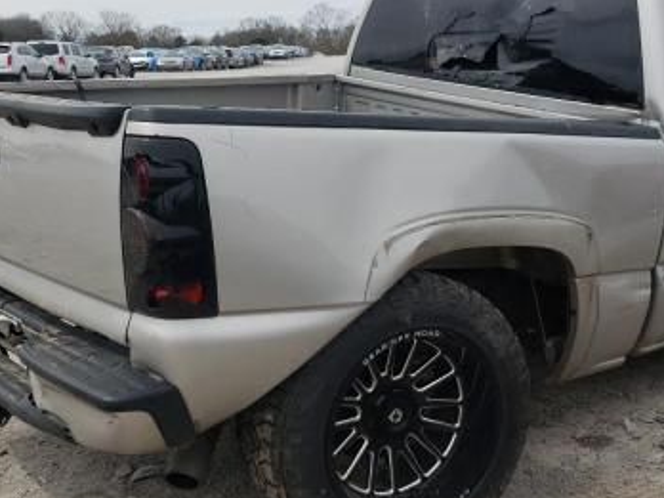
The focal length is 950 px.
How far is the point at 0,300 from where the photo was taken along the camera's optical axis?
10.2 feet

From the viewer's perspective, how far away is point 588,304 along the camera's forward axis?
3.29 meters

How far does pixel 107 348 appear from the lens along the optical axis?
267 centimetres

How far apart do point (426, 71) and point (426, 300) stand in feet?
5.76

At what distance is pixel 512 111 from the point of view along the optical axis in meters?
3.71

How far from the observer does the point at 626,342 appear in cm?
353

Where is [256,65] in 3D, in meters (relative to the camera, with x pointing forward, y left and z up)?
(69.86, 5.32, 13.14)

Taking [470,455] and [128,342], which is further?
[470,455]

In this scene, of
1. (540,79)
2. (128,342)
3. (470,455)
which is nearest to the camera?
(128,342)

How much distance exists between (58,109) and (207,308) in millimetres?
671

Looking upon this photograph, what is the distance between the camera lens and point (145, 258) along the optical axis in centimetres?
241

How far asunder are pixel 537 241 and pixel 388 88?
164cm

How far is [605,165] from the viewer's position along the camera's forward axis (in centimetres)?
316

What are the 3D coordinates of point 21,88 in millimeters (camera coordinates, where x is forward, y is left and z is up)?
(4003, 1232, 641)

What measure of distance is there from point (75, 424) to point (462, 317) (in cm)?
113

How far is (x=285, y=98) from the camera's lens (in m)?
4.90

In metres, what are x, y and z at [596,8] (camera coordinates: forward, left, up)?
(3.57, -1.01, 0.92)

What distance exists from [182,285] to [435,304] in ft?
2.57

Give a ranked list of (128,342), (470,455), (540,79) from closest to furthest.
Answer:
(128,342) < (470,455) < (540,79)

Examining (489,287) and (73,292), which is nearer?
(73,292)

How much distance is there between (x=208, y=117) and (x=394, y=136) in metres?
0.55

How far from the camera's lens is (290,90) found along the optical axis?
491cm

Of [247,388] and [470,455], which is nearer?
[247,388]
